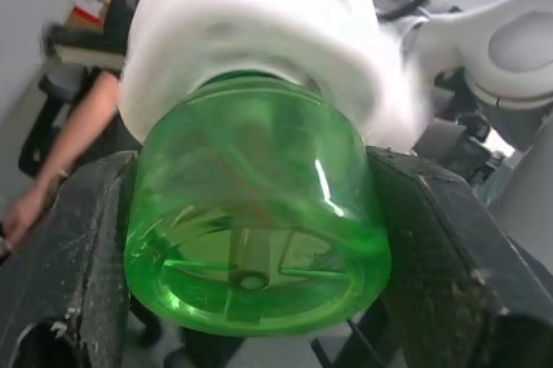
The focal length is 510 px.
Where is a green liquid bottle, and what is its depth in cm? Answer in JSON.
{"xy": [250, 209], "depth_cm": 7.8}
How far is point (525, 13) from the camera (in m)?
0.279
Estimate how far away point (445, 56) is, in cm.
30.4
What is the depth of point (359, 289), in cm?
8.7
